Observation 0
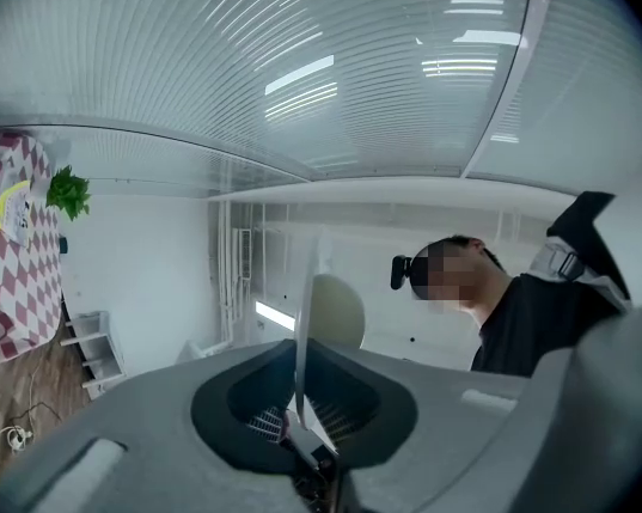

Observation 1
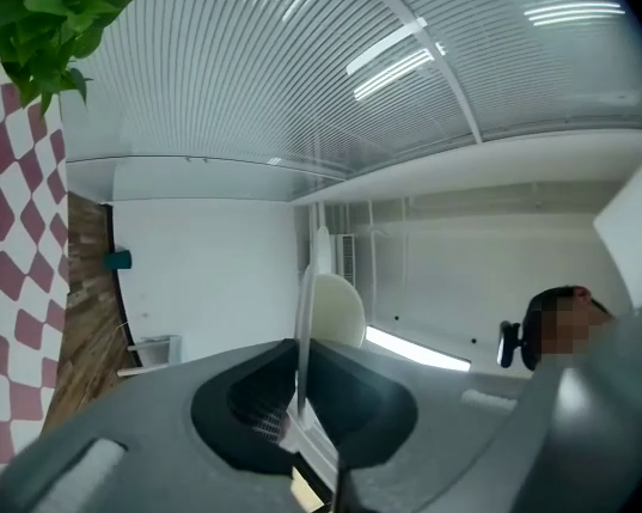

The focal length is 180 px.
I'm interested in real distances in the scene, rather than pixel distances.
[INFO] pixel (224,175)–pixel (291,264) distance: 1.81 metres
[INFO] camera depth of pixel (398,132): 0.82 metres
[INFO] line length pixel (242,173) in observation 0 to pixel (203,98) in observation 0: 0.95 metres
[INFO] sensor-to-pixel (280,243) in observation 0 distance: 3.10 metres
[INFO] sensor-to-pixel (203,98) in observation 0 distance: 0.39 metres
